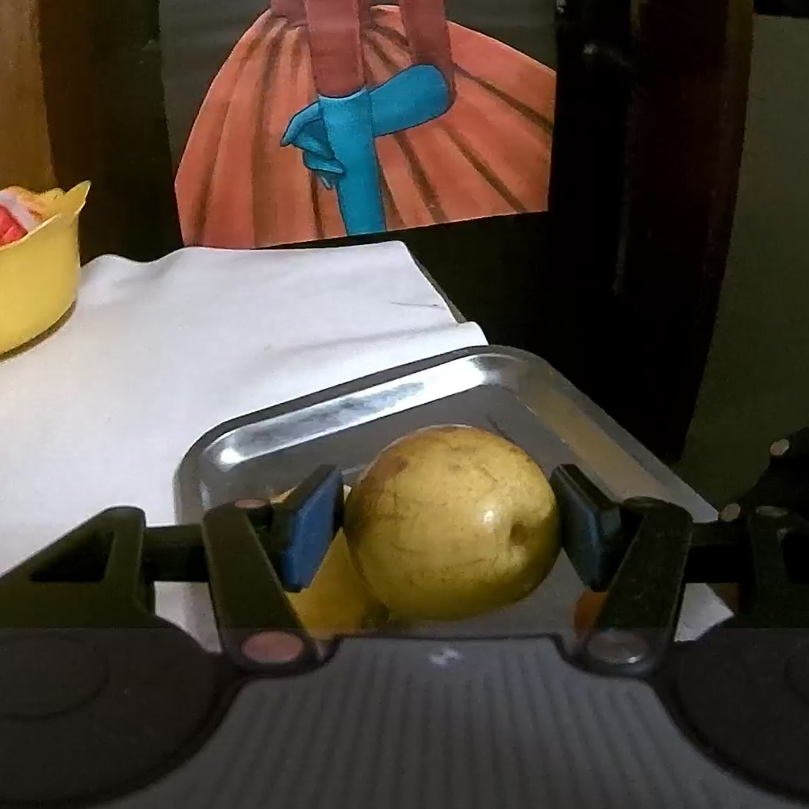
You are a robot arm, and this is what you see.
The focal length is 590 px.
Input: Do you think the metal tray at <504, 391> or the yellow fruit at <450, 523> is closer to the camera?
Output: The yellow fruit is closer to the camera.
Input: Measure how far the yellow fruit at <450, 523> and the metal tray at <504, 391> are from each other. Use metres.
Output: Close to 0.207 metres.
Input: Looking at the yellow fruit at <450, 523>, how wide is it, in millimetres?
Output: Probably around 50 millimetres.
